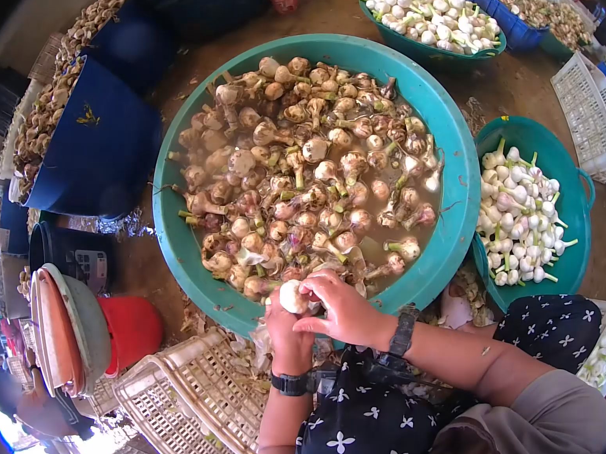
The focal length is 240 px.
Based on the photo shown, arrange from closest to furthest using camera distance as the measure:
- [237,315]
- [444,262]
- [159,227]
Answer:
[444,262]
[237,315]
[159,227]

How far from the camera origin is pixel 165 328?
2.347 ft

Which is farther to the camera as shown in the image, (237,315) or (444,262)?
(237,315)

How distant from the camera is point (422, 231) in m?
0.49

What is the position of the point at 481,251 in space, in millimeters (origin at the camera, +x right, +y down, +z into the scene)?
(343, 46, 371)

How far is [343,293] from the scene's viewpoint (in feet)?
0.97

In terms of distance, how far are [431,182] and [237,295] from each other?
513mm

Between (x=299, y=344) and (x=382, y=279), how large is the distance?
250 mm

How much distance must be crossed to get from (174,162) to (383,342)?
0.62 metres

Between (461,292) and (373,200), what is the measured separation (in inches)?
13.24

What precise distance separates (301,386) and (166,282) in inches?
25.20

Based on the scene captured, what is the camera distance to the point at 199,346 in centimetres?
53.8

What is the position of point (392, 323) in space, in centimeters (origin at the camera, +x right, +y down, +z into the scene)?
(12.0, 13.0, 29.2)

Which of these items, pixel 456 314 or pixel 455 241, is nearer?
pixel 455 241

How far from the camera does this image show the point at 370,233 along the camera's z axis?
19.91 inches

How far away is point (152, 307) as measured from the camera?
0.70 meters

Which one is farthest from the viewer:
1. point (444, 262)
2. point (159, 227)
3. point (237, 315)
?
point (159, 227)

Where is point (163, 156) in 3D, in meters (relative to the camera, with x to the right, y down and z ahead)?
(-0.359, -0.181, 0.526)

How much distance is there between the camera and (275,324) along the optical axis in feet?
1.10

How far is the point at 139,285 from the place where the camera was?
766 mm

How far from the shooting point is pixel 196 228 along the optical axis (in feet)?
1.87

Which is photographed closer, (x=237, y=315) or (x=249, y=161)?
(x=237, y=315)

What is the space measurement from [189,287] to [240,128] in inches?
15.08
